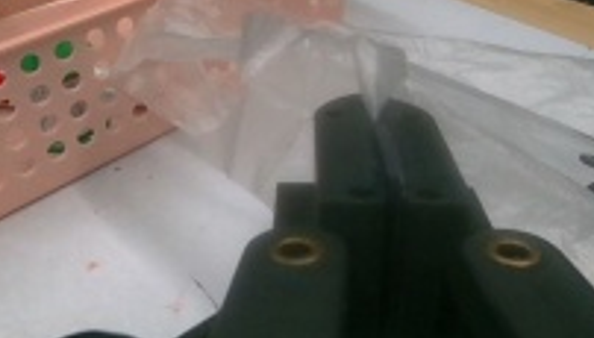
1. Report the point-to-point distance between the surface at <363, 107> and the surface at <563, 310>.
approx. 57mm
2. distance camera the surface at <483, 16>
approx. 433mm
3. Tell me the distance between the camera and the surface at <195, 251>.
approx. 271mm
